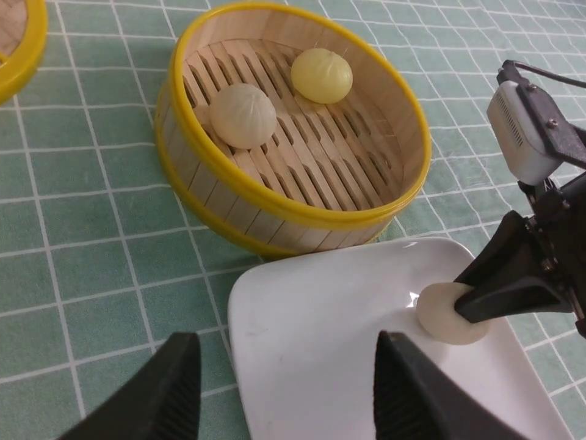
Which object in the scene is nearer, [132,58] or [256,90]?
[256,90]

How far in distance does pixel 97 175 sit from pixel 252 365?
179mm

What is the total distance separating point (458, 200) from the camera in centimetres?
55.5

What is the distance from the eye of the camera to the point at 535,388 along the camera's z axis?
458 millimetres

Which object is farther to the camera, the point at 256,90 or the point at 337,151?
the point at 337,151

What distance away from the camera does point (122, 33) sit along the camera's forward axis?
49.1 centimetres

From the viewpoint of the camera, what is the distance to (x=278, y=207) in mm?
375

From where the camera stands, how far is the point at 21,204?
0.36m

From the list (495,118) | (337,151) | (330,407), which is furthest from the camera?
(337,151)

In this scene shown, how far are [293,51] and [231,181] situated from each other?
21.0 cm

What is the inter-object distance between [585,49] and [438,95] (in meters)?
0.39

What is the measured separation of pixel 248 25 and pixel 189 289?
25.0 centimetres

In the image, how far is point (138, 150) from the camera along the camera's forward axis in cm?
42.9

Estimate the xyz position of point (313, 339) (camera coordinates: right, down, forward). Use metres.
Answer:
(0.015, 0.086, 0.395)

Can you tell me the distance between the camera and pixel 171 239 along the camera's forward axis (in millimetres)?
398

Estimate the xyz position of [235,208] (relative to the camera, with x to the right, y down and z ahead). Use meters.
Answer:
(-0.040, -0.008, 0.386)

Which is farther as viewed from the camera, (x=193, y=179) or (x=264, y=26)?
(x=264, y=26)

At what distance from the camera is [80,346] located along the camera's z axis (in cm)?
33.2

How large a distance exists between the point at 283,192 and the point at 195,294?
10.8 centimetres

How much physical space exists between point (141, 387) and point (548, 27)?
3.080 ft

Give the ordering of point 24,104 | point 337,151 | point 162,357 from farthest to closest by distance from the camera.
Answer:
point 337,151 > point 24,104 > point 162,357

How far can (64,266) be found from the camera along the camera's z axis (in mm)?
354

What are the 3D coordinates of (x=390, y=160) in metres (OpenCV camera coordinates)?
(0.085, -0.052, 0.483)
